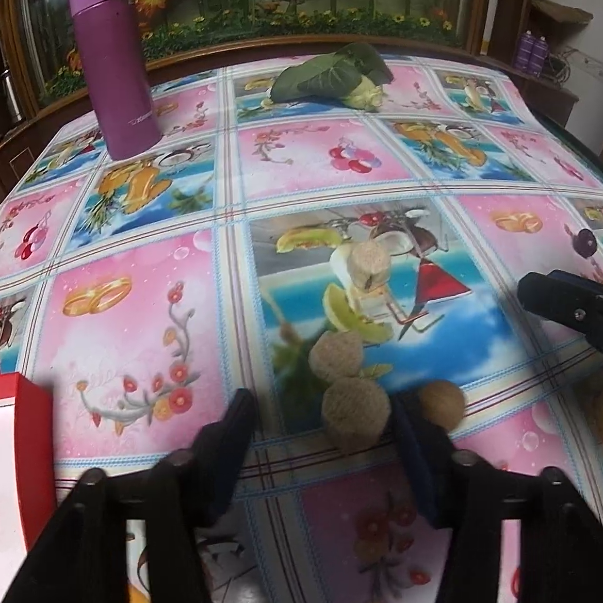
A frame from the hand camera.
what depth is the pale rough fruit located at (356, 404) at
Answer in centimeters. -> 11.0 cm or so.
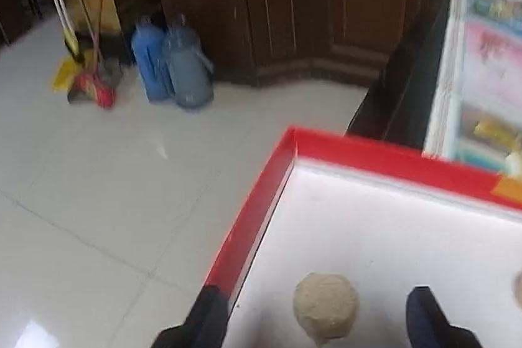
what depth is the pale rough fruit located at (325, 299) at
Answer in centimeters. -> 15.0 cm or so.
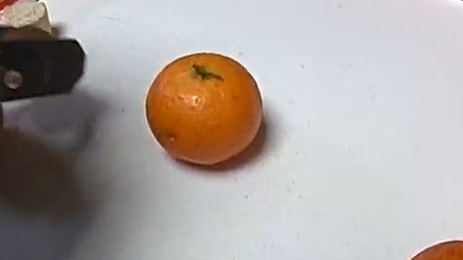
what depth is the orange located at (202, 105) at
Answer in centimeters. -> 14.2 cm or so.
